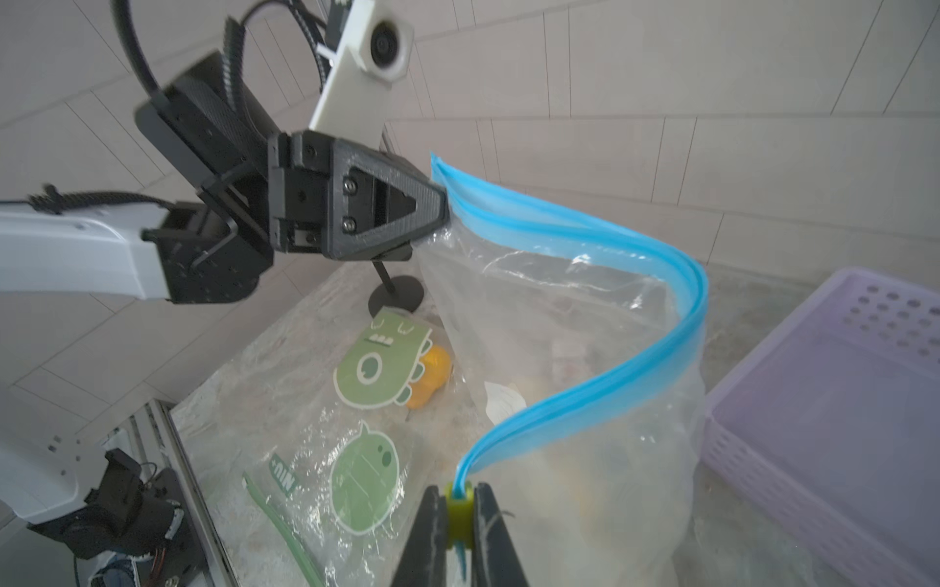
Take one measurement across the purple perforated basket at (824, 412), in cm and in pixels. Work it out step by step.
Real size ≈ 25.2 cm
Edges: (820, 286), (820, 556)
Size in the image = 556 - 286 = 270 px
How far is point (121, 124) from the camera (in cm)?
54.6
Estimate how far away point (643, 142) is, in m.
0.488
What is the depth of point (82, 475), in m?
0.364
